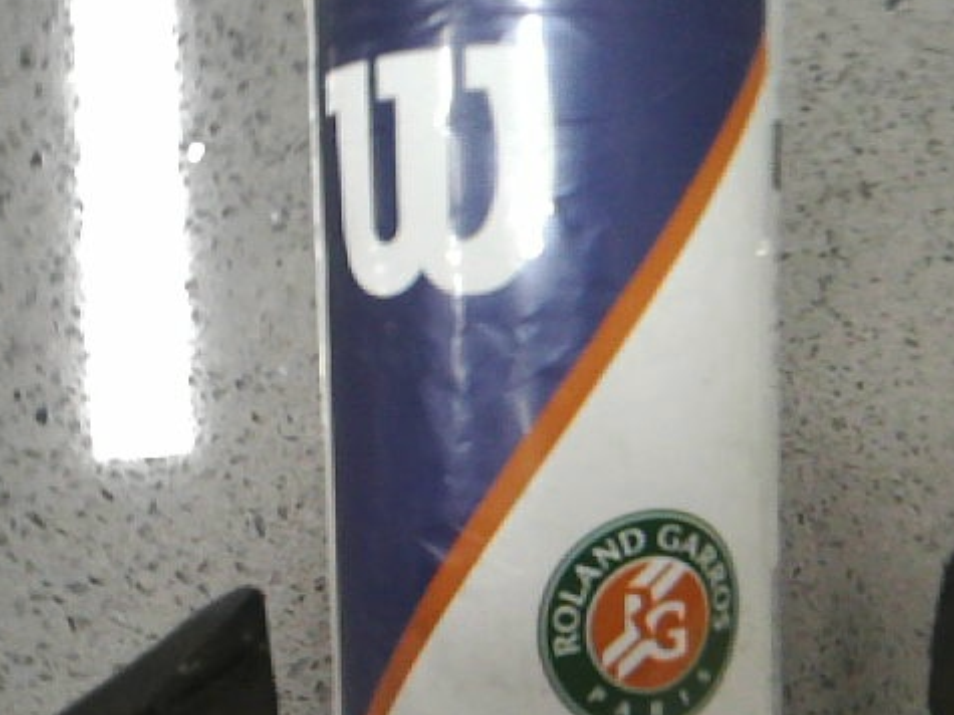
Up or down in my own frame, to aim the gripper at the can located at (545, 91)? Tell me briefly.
It's up.

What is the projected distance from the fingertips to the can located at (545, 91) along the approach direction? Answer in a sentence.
The remaining forward travel before the fingers are even with the can located at (545, 91) is 26 mm.

